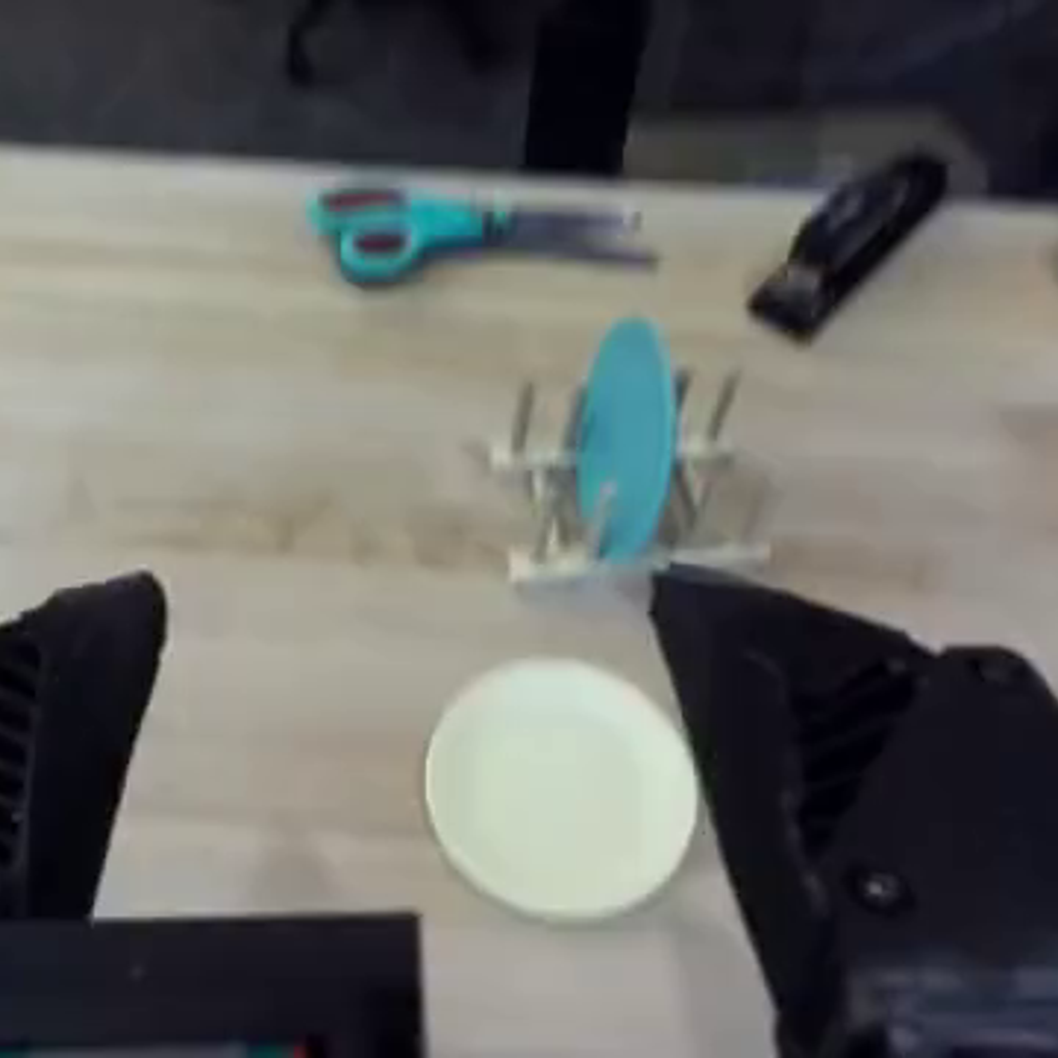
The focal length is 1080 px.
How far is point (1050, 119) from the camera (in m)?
2.114
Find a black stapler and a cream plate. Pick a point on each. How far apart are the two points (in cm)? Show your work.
Black stapler: pixel (853, 239), depth: about 60.0 cm
Cream plate: pixel (559, 792), depth: about 45.4 cm
Offset in the image plane: about 32.9 cm
Depth offset = 60.0 - 45.4 = 14.6 cm
Distance = sqrt(offset in the image plane^2 + depth offset^2) = sqrt(32.9^2 + 14.6^2) = 36.0 cm
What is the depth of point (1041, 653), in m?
0.503
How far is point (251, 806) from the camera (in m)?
0.457
